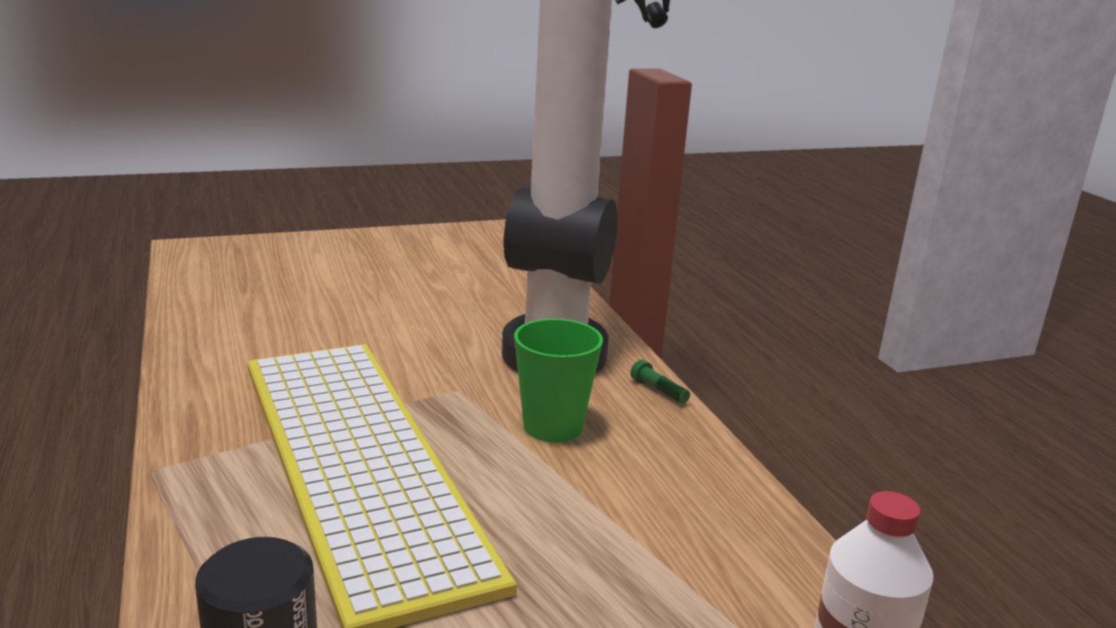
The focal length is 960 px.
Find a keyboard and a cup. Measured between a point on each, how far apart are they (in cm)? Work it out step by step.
Keyboard: pixel (373, 492), depth ≈ 81.1 cm
Cup: pixel (556, 377), depth ≈ 89.3 cm
Difference in the image plane ≈ 18.0 cm
Depth difference = 89.3 - 81.1 = 8.2 cm
Distance = sqrt(difference in the image plane^2 + depth difference^2) = sqrt(18.0^2 + 8.2^2) = 19.8 cm
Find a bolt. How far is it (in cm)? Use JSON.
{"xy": [658, 381], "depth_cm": 102.7}
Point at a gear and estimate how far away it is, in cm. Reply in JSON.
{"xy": [656, 15], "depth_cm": 126.0}
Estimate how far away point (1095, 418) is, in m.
2.959
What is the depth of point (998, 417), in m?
2.933
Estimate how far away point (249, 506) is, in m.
0.812
